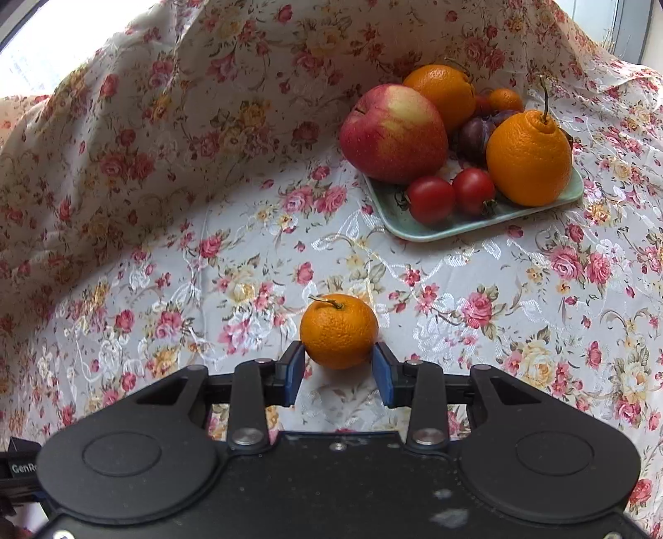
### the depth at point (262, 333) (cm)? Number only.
19.5

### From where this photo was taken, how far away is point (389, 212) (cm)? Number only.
21.9

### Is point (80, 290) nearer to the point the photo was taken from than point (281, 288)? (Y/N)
N

